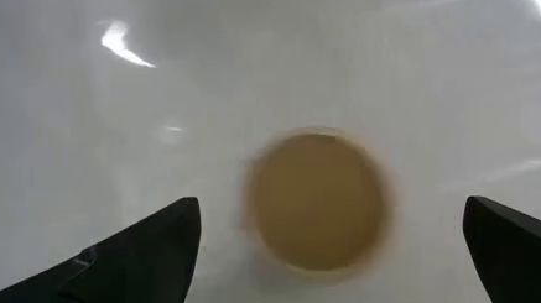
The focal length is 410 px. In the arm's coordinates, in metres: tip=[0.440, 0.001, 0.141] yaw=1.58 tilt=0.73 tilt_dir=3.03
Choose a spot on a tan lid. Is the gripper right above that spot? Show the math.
Tan lid: pixel (317, 200)
Where the gripper would land: (323, 240)
Offset right in the image ≈ -0.002 m
Offset up in the image ≈ 0.015 m
Image right, in the arm's axes = (cos(yaw), sin(yaw)) = (cos(1.58), sin(1.58)) = (-0.009, 1.000)
Image up, in the arm's axes = (-sin(yaw), cos(yaw)) = (-1.000, -0.009)
Move = offset right × image right + offset up × image up = -0.002 × (-0.009, 1.000) + 0.015 × (-1.000, -0.009) = (-0.015, -0.002) m
Goal = tip + move = (0.440, 0.001) + (-0.015, -0.002) = (0.425, -0.001) m
Distance to move = √((-0.015)² + (-0.002)²) = 0.015 m
Lined up (within 0.02 m)? 0.015 < 0.02, so yes
